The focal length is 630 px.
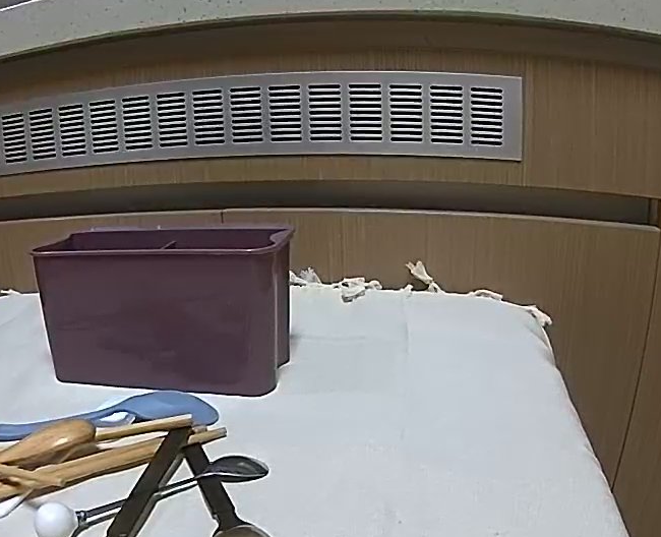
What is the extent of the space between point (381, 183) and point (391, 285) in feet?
0.33

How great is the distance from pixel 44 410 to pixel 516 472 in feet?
1.05

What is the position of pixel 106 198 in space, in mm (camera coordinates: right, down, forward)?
(-234, -79, 633)

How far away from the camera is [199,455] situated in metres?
0.35

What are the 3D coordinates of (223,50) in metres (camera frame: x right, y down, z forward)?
(-0.098, -0.213, 0.575)

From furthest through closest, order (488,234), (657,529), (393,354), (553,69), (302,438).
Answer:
(657,529) → (488,234) → (553,69) → (393,354) → (302,438)

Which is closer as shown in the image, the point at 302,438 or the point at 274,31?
the point at 302,438

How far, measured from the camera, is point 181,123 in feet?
1.96

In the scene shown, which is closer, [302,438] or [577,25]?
[302,438]

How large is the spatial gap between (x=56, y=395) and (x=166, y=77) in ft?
1.07

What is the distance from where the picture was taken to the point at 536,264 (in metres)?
0.59

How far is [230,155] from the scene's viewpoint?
602 mm

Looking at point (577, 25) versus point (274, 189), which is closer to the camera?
point (577, 25)

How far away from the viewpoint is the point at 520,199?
0.59m

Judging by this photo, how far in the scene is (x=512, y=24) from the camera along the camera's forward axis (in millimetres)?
536

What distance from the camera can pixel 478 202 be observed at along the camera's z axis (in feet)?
1.95

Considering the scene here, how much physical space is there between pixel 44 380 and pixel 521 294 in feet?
1.47

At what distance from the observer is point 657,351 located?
1.967 feet

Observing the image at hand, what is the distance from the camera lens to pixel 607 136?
553 millimetres

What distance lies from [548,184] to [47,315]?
1.501 feet

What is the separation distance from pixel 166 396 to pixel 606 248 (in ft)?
1.43

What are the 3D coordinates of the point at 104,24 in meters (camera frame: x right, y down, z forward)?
(-0.211, -0.245, 0.554)

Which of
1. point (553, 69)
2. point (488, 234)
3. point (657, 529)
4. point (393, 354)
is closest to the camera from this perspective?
point (393, 354)
